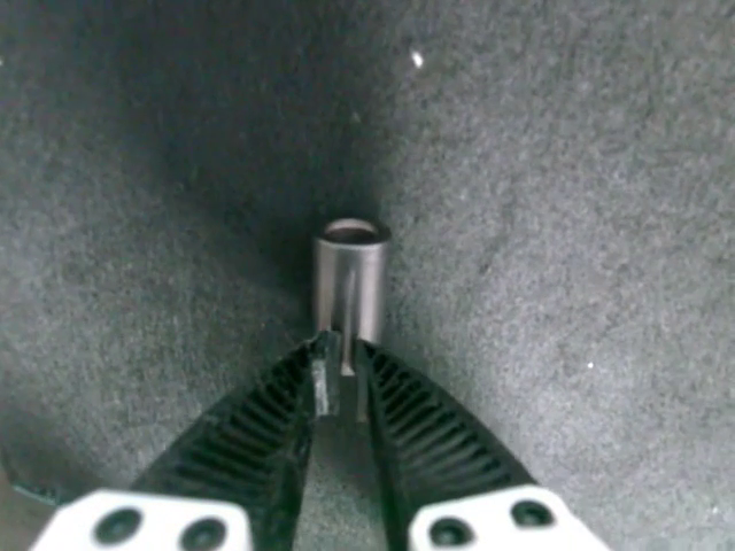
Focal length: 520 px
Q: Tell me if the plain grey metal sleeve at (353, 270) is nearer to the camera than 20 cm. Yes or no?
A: yes
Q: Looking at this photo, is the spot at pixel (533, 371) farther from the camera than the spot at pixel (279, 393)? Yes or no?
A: yes
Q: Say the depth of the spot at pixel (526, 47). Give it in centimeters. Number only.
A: 11
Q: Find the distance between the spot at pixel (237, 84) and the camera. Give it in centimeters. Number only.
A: 12
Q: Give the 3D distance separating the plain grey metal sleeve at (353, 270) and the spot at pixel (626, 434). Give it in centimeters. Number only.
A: 9
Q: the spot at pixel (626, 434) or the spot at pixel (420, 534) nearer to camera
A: spot at pixel (420, 534)
